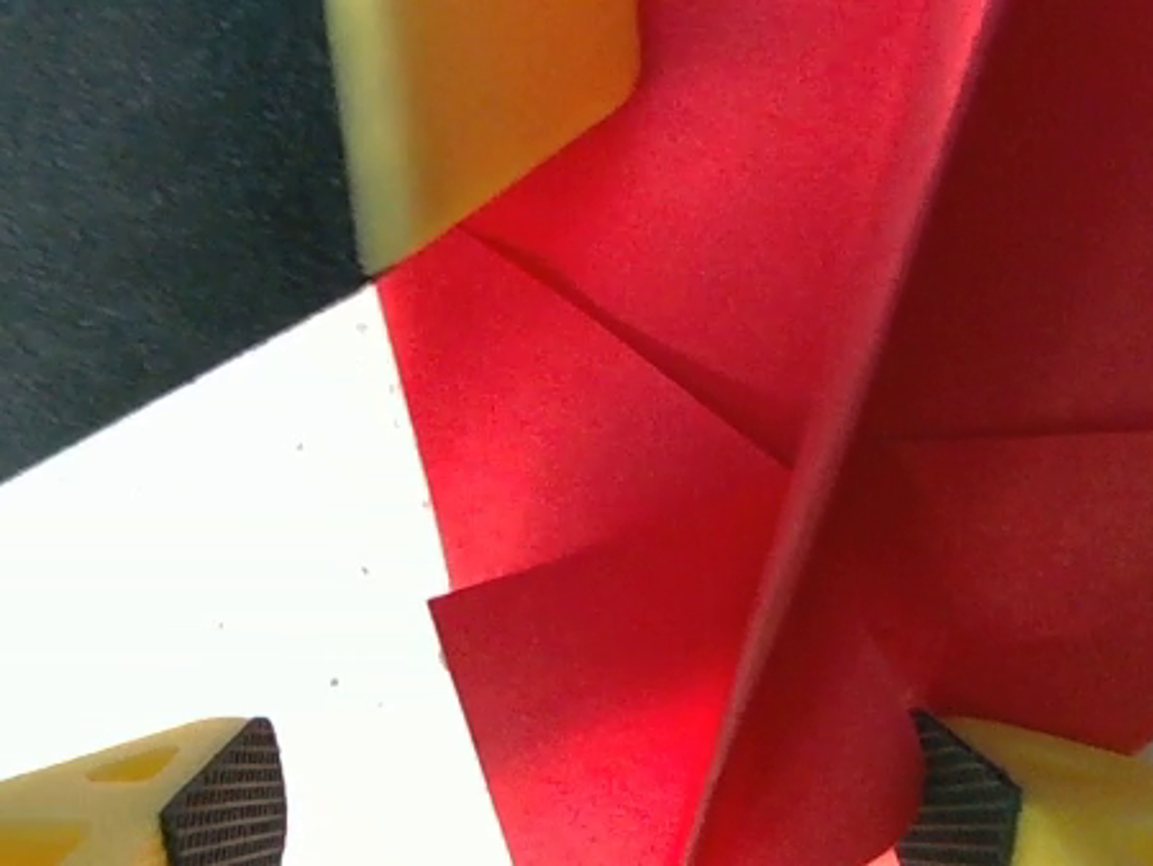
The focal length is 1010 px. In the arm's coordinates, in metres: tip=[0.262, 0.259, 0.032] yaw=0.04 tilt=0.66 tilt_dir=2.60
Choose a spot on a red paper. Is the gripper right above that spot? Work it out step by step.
Red paper: at (795, 467)
Where the gripper would land: (674, 704)
Gap right in the picture ~ 0.011 m
Gap up in the picture ~ 0.027 m
Picture right, in the arm's axes = (cos(yaw), sin(yaw)) = (cos(0.04), sin(0.04)) = (0.999, 0.040)
Picture up, in the arm's axes = (-sin(yaw), cos(yaw)) = (-0.040, 0.999)
Move = gap right * picture right + gap up * picture up = 0.011 * (0.999, 0.040) + 0.027 * (-0.040, 0.999) = (0.010, 0.027) m
Target = tip + move = (0.262, 0.259) + (0.010, 0.027) = (0.272, 0.286) m
Distance to move = sqrt(0.010**2 + 0.027**2) = 0.029 m
Lined up (within 0.02 m)? 0.029 >= 0.02, so no
